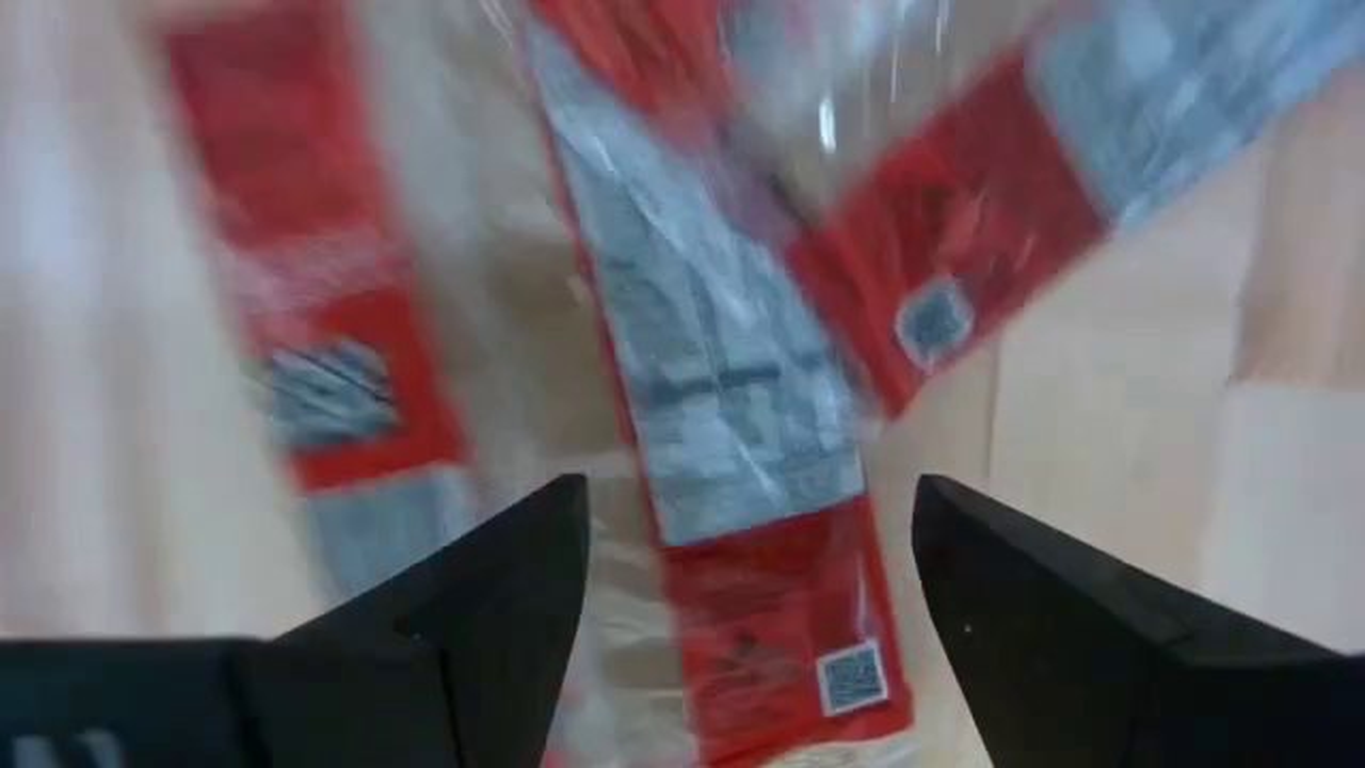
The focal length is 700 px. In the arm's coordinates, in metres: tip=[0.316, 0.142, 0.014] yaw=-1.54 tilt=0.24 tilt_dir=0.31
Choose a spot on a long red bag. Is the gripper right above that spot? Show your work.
Long red bag: pixel (745, 557)
Spot straight below the gripper: (756, 494)
Gap right in the image ≈ -0.001 m
Gap up in the image ≈ -0.011 m
Image right, in the arm's axes = (cos(yaw), sin(yaw)) = (cos(-1.54), sin(-1.54)) = (0.031, -1.000)
Image up, in the arm's axes = (-sin(yaw), cos(yaw)) = (1.000, 0.031)
Move = gap right · image right + gap up · image up = -0.001 · (0.031, -1.000) + (-0.011) · (1.000, 0.031) = (-0.011, 0.001) m
New position = tip + move = (0.316, 0.142) + (-0.011, 0.001) = (0.305, 0.143) m
Length of the move = √((-0.011)² + 0.001²) = 0.011 m
Lined up (within 0.02 m)? 0.011 < 0.02, so yes
